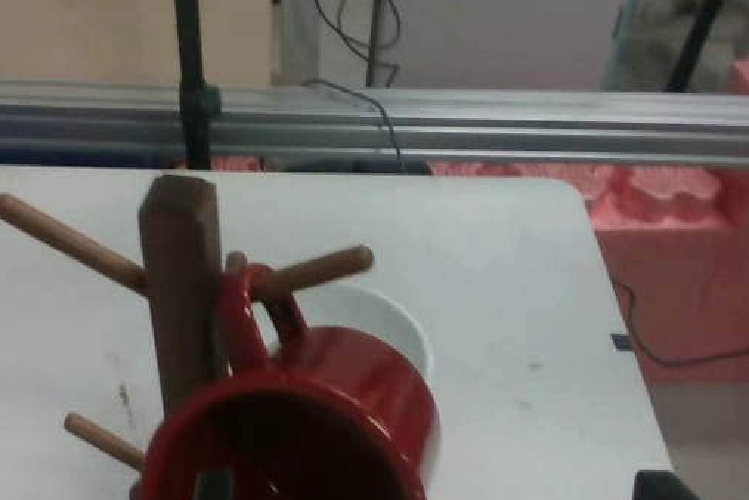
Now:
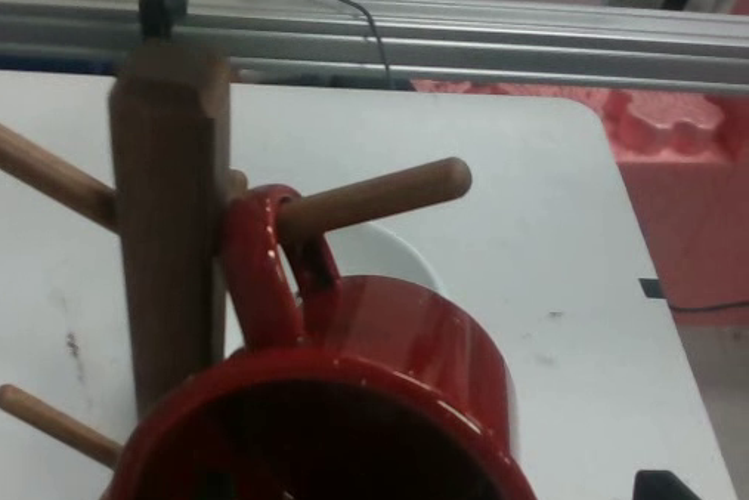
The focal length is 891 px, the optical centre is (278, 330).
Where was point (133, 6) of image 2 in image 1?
[177, 108]
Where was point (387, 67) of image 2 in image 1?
[399, 152]
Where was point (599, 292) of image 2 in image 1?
[573, 346]
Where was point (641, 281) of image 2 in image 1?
[613, 336]
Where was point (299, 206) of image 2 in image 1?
[271, 276]
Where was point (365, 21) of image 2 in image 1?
[379, 113]
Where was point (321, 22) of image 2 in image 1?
[340, 116]
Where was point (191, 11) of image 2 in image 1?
[225, 110]
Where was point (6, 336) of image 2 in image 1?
[69, 388]
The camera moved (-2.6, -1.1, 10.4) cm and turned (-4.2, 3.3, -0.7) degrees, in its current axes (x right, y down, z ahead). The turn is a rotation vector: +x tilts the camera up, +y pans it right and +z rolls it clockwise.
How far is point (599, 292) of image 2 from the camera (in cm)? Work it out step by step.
In image 1: (573, 346)
Lens distortion: small
Corrected for the turn = (573, 346) rotated by (4.2, -3.3, 0.7) degrees = (518, 284)
Shift in x = 518 - 599 = -81 px
Pixels from centre = 518 - 278 = 240 px
Depth = (focal length · move right - pixels from centre · move ahead) / shift = (891 · (-2.6) - 240 · 10.4) / (-81) = (-2316.6 - 2496) / (-81) = -4812.6 / (-81) = 59.4 cm
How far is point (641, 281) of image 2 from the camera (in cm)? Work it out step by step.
In image 1: (613, 336)
Lens distortion: small
Corrected for the turn = (613, 336) rotated by (4.2, -3.3, 0.7) degrees = (556, 275)
Shift in x = 556 - 641 = -85 px
Pixels from centre = 556 - 278 = 278 px
Depth = (focal length · move right - pixels from centre · move ahead) / shift = (891 · (-2.6) - 278 · 10.4) / (-85) = (-2316.6 - 2891.2) / (-85) = -5207.8 / (-85) = 61.3 cm
